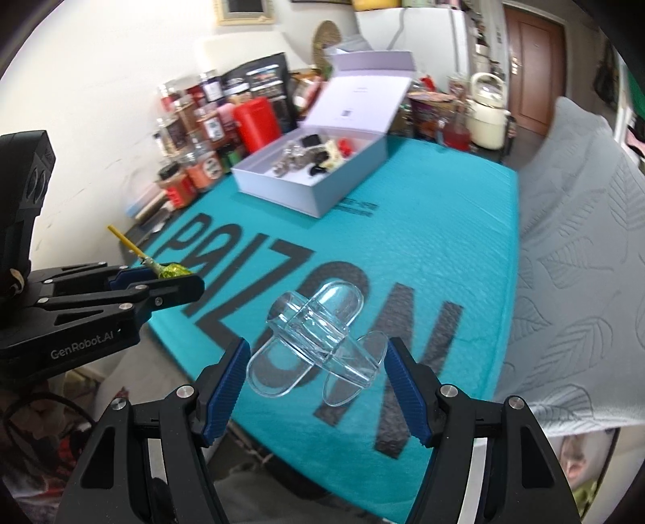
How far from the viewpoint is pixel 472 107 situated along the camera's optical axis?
39.7 cm

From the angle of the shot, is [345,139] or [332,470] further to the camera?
[345,139]

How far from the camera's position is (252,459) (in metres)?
0.19

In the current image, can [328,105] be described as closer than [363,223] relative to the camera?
No

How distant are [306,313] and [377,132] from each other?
17.12 inches

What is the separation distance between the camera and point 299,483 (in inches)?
6.45

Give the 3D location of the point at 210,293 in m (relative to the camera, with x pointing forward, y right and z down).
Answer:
(0.323, -0.148, 0.025)

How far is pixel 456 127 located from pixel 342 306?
1.640 ft

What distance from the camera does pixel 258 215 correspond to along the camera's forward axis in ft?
1.37

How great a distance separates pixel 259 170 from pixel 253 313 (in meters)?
0.35

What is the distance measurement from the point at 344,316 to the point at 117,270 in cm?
15.7

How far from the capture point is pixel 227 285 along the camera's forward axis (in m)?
0.33

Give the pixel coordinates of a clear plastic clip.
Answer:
[310,343]

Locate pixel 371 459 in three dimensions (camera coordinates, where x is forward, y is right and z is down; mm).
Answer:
(160, 45, 152)

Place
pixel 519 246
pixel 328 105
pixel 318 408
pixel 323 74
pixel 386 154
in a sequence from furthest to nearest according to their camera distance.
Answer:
pixel 323 74 > pixel 328 105 > pixel 386 154 > pixel 519 246 > pixel 318 408

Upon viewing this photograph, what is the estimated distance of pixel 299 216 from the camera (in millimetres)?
387

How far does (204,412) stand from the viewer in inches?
2.50

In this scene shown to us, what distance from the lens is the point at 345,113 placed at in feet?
1.52
